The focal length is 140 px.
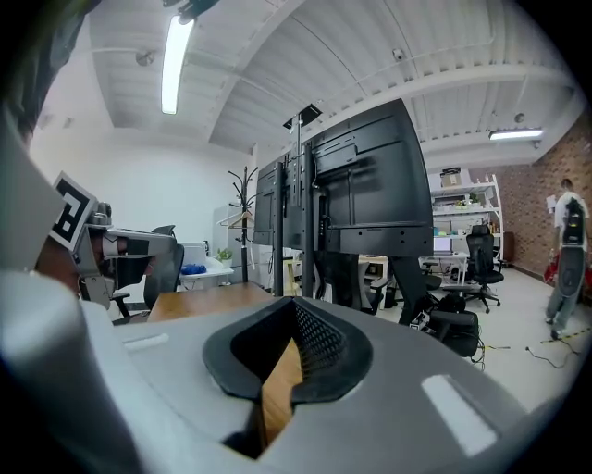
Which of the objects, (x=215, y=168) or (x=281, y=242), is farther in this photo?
(x=215, y=168)

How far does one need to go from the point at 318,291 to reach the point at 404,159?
1079 millimetres

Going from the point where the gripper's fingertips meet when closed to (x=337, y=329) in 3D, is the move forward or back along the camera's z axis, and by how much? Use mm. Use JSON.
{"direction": "back", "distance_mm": 41}

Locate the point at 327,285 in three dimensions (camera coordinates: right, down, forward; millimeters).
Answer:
(254, 422, 1054)

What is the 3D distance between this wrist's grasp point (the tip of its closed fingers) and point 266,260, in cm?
231.4

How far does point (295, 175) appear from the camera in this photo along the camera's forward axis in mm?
661

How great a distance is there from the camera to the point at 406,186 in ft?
1.25

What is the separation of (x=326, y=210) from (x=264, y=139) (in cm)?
250.7

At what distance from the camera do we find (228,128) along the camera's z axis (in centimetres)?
188.7

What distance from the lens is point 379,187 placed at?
0.45 m

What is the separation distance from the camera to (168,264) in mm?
744

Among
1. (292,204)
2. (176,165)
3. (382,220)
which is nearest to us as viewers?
(382,220)

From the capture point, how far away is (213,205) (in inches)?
77.61

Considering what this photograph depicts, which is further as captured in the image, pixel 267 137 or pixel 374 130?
pixel 267 137

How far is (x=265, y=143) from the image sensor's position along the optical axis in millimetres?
2442

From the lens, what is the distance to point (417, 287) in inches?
29.07

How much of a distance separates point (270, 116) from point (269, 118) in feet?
0.16

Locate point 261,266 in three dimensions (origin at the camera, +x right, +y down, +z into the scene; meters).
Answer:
(-0.577, 0.556, 2.240)

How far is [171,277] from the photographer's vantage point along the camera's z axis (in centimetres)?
70.7

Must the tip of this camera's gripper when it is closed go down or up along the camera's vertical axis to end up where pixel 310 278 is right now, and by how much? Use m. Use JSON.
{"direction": "down", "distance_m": 0.129}

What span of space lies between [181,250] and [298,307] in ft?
3.25

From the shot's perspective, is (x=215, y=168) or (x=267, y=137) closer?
(x=215, y=168)

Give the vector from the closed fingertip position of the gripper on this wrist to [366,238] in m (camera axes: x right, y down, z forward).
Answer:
(0.258, -0.033, 0.356)

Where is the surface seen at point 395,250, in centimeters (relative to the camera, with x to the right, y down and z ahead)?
(32.1, 5.7, 39.2)

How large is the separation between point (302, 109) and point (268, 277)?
2.27m

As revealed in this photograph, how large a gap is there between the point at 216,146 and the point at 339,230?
2629 mm

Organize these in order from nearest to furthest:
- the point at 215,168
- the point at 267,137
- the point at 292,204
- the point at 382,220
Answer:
1. the point at 382,220
2. the point at 292,204
3. the point at 215,168
4. the point at 267,137
